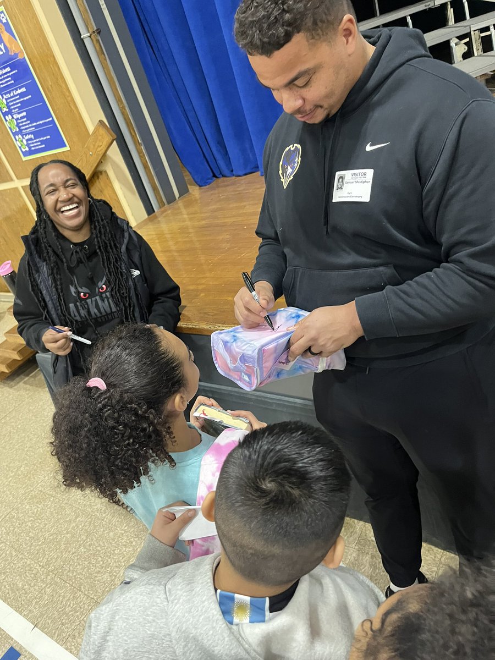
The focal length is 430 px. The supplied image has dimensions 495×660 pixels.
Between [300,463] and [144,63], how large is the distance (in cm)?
365

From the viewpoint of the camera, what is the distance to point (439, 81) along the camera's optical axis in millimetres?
739

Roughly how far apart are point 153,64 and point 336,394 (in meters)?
3.35

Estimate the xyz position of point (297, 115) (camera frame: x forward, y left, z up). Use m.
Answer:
(0.84, -0.10, 0.42)

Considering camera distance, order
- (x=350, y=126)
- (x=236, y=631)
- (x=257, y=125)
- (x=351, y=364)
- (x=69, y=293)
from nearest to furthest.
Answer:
(x=236, y=631) < (x=350, y=126) < (x=351, y=364) < (x=69, y=293) < (x=257, y=125)

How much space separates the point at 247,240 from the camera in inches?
92.4

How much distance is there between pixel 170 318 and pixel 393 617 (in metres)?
1.36

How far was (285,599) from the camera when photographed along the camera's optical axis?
2.23ft

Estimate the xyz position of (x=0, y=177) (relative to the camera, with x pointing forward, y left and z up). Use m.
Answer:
(4.04, 2.31, 1.42)

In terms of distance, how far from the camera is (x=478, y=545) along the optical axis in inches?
44.5

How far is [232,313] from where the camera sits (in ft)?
5.90

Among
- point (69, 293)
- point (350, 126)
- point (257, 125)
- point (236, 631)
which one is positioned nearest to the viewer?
point (236, 631)

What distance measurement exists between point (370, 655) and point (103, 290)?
146 centimetres

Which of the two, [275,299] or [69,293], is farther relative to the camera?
[69,293]

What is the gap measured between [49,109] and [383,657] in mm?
3781

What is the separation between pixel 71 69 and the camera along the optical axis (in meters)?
2.93

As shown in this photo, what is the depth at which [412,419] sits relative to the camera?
3.09 feet

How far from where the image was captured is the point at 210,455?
108 cm

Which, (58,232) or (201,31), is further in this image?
(201,31)

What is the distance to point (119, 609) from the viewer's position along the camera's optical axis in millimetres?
739

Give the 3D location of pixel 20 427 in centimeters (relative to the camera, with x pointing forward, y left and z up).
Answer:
(285, 150, -64)

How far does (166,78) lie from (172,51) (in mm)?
237
